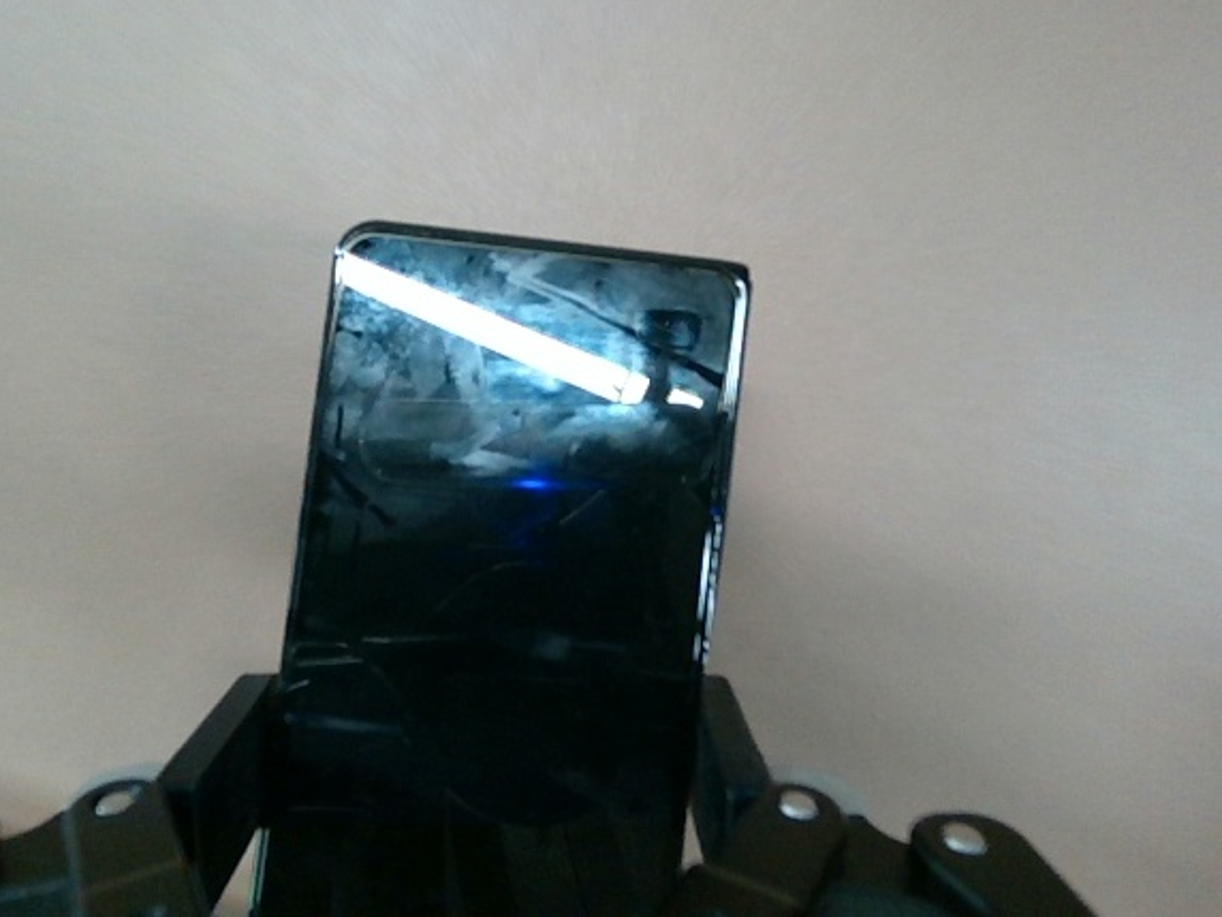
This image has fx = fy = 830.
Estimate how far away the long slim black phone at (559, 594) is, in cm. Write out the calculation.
Physical span ≈ 7.0 cm
Opposite edges: (298, 565), (710, 612)
Apparent span = √((710 − 298)² + (612 − 565)²) = 415 px
Depth = focal length × physical span ÷ apparent span = 830 × 7.0 ÷ 415 = 14.0 cm
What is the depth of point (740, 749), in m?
0.125
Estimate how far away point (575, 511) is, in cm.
13.9
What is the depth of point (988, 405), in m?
0.220
